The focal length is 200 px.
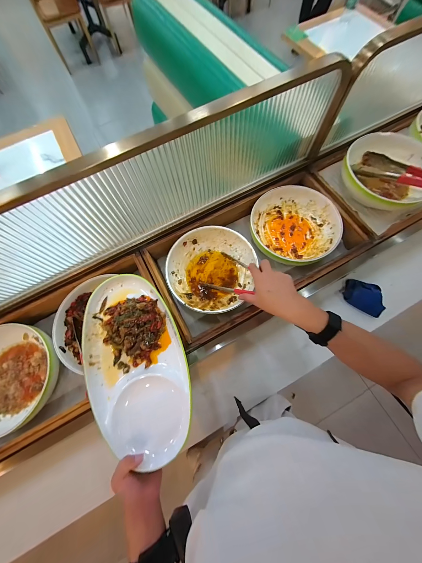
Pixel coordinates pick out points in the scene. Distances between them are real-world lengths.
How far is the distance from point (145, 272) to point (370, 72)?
53.31 inches

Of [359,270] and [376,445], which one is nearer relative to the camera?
[359,270]

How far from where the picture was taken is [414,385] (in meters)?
0.309

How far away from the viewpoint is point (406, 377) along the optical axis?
311 mm

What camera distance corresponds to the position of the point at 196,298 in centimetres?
55.7

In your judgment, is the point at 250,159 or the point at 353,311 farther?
the point at 250,159

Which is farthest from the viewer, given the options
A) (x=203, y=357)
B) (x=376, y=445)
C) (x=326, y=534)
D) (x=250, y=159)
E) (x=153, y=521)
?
(x=376, y=445)

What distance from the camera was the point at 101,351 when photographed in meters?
0.430

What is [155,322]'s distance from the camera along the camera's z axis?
0.435 meters

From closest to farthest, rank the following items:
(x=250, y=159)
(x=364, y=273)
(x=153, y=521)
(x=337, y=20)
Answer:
(x=153, y=521), (x=364, y=273), (x=250, y=159), (x=337, y=20)

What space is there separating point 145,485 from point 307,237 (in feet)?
2.254

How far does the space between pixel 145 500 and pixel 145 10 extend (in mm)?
1630

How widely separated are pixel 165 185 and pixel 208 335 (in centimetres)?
59.6

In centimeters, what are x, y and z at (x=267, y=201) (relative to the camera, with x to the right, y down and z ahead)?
(17.6, -24.8, 63.1)

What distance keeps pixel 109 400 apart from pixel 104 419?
3.3cm

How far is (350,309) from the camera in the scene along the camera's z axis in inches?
26.96

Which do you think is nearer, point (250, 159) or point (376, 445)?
point (250, 159)

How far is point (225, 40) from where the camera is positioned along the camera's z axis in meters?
0.759

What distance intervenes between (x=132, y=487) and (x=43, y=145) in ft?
4.535

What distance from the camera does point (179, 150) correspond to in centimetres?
66.7

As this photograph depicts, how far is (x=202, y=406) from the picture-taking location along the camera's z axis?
0.608 m

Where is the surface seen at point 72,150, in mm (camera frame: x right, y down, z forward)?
(-723, -683, 1062)

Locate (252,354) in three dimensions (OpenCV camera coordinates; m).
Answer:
(0.132, 0.232, 0.644)
